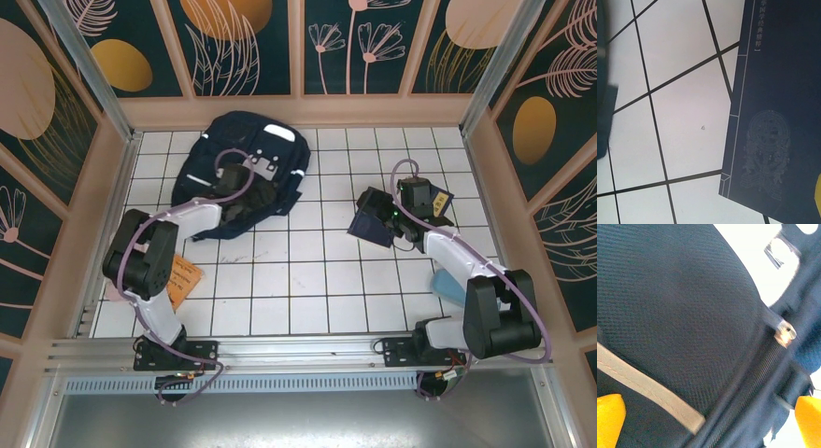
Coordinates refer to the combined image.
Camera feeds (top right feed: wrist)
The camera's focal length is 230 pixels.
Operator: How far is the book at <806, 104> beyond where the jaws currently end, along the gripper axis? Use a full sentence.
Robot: The book at <806, 104> lies ahead of the gripper tips, along the gripper axis, by 2.8 in.
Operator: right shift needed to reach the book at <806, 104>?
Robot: Yep
